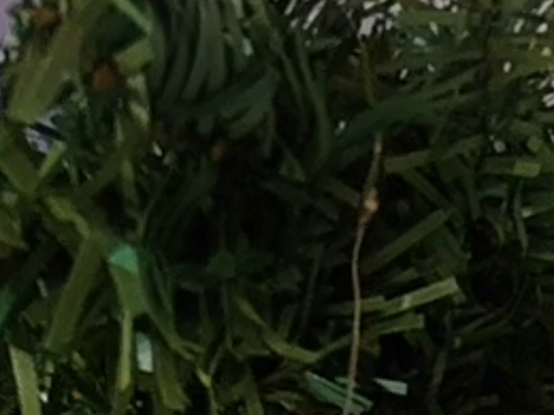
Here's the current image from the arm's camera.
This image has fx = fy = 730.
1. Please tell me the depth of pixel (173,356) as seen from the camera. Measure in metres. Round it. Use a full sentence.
From the viewpoint of this photo, pixel (173,356) is 0.07 meters away.
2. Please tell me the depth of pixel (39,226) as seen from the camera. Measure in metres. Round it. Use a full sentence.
From the viewpoint of this photo, pixel (39,226) is 0.06 meters away.
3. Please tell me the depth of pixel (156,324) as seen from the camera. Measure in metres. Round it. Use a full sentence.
From the viewpoint of this photo, pixel (156,324) is 0.07 meters away.
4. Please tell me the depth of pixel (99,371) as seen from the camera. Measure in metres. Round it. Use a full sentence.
From the viewpoint of this photo, pixel (99,371) is 0.07 meters away.
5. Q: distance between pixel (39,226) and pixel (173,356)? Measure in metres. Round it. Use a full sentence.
The estimated distance from pixel (173,356) to pixel (39,226) is 0.02 meters.
